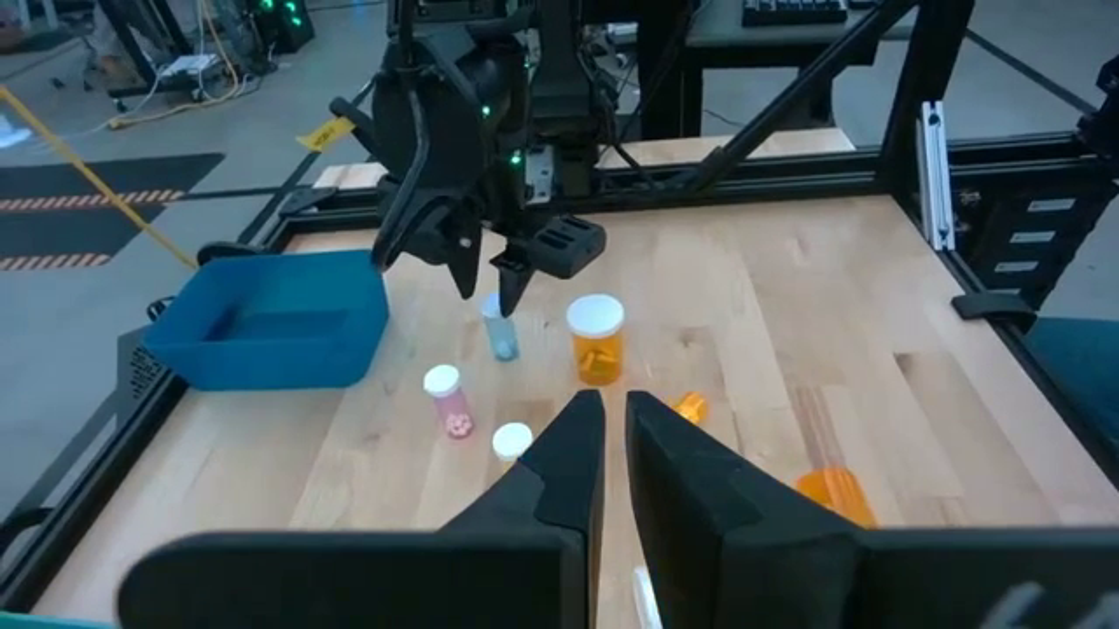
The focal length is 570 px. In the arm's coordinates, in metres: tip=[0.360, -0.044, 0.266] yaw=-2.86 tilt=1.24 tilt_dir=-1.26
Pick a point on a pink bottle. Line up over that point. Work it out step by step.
Pink bottle: at (450, 400)
Spot straight below the gripper: below the picture
Gap right in the picture ~ -0.116 m
Gap up in the picture ~ 0.215 m
Picture right, in the arm's axes = (cos(yaw), sin(yaw)) = (cos(-2.86), sin(-2.86)) = (-0.961, -0.278)
Picture up, in the arm's axes = (-sin(yaw), cos(yaw)) = (0.278, -0.961)
Move = gap right * picture right + gap up * picture up = -0.116 * (-0.961, -0.278) + 0.215 * (0.278, -0.961) = (0.171, -0.174) m
Goal = tip + move = (0.360, -0.044) + (0.171, -0.174) = (0.531, -0.218) m
Length of the move = sqrt(0.171**2 + (-0.174)**2) = 0.244 m
Lined up already (within 0.02 m)? 0.244 >= 0.02, so no
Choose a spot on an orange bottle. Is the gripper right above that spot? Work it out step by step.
Orange bottle: at (595, 341)
Spot straight below the gripper: below the picture
Gap right in the picture ~ -0.006 m
Gap up in the picture ~ 0.258 m
Picture right, in the arm's axes = (cos(yaw), sin(yaw)) = (cos(-2.86), sin(-2.86)) = (-0.961, -0.278)
Picture up, in the arm's axes = (-sin(yaw), cos(yaw)) = (0.278, -0.961)
Move = gap right * picture right + gap up * picture up = -0.006 * (-0.961, -0.278) + 0.258 * (0.278, -0.961) = (0.077, -0.246) m
Goal = tip + move = (0.360, -0.044) + (0.077, -0.246) = (0.437, -0.290) m
Length of the move = sqrt(0.077**2 + (-0.246)**2) = 0.258 m
Lined up (within 0.02 m)? 0.258 >= 0.02, so no
